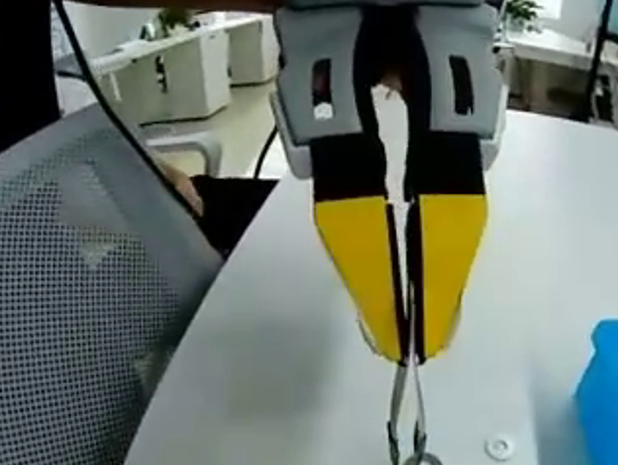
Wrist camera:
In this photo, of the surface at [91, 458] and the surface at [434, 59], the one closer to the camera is the surface at [434, 59].
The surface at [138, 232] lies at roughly 280 millimeters from the camera.
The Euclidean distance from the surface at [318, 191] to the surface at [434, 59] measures 63 millimeters.
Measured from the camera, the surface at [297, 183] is 436 millimeters away.
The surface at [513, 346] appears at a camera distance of 226 millimeters.
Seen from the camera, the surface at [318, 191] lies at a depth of 119 millimeters.
